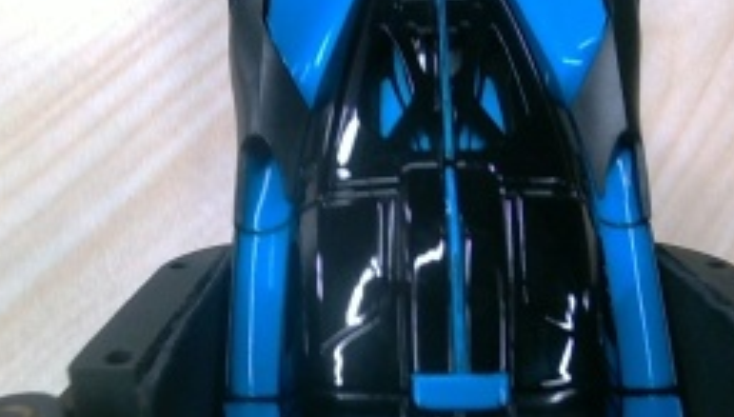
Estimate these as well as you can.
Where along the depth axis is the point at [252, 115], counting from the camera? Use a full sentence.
The camera sees the point at [252, 115] at a depth of 86 mm.

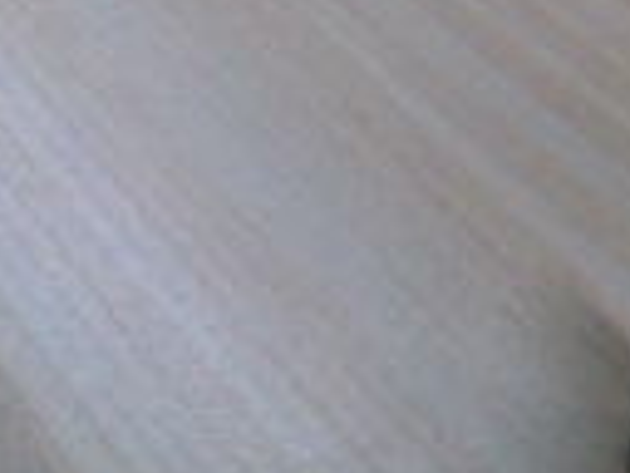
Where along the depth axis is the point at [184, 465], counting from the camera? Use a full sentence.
The camera sees the point at [184, 465] at a depth of 101 mm.

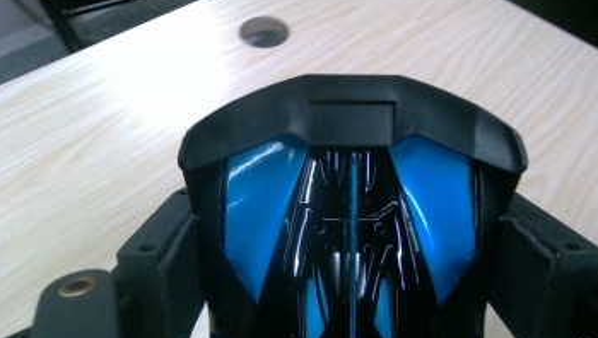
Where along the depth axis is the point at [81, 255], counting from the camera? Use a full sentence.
The camera sees the point at [81, 255] at a depth of 239 mm.

